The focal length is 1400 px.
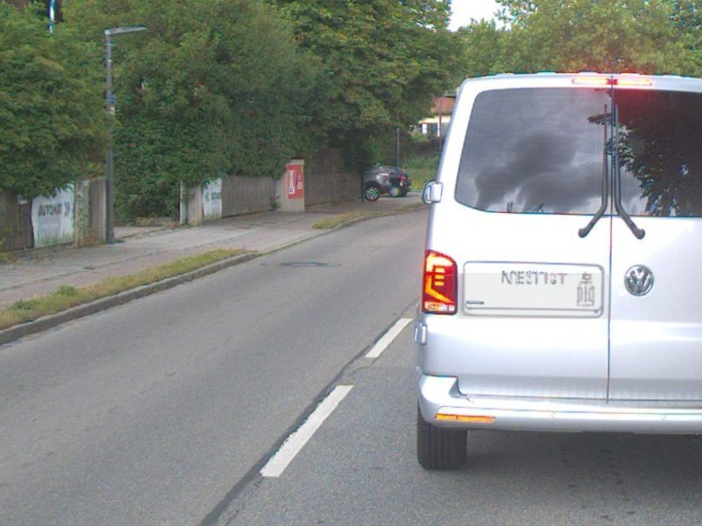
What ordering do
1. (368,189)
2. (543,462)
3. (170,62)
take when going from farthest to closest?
(368,189)
(170,62)
(543,462)

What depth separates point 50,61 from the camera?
22.1 m

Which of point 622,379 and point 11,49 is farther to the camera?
point 11,49

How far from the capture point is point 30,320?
1361 cm

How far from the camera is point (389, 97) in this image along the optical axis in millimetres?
46518

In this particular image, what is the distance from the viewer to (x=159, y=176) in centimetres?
3375

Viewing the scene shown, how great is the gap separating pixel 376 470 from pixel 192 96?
1093 inches

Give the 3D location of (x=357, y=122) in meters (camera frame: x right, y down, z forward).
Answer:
(0.21, -4.38, 46.06)

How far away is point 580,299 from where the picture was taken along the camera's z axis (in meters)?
6.40

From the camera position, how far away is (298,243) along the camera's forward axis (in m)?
28.6

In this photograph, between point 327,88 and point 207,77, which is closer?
point 207,77

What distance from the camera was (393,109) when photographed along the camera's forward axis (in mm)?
47087

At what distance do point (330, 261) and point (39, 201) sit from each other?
15.3 ft

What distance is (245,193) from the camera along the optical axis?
39.5 m

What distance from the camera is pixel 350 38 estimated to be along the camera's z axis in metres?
45.1

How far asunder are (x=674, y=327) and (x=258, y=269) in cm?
1542

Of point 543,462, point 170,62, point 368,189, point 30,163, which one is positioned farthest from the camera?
point 368,189

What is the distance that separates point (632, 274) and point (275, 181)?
122 feet

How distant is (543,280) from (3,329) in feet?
25.2

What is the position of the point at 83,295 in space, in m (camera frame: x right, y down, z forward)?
(-2.83, 0.31, 15.63)

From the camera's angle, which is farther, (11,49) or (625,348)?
(11,49)

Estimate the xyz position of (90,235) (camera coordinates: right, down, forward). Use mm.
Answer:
(-4657, -496, 26198)

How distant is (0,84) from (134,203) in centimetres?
1283
